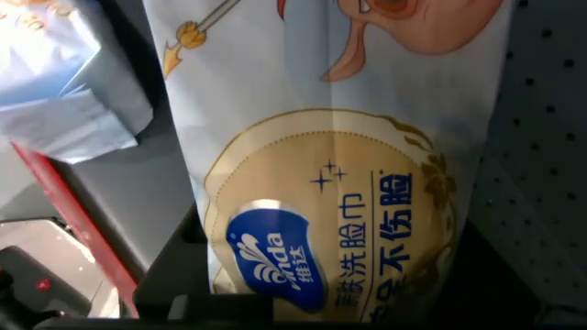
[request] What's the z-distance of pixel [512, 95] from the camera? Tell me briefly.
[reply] Around 233 millimetres.
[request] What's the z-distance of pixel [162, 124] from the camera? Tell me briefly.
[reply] Around 242 millimetres.
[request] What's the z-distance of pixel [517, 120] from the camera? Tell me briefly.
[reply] Around 242 millimetres.
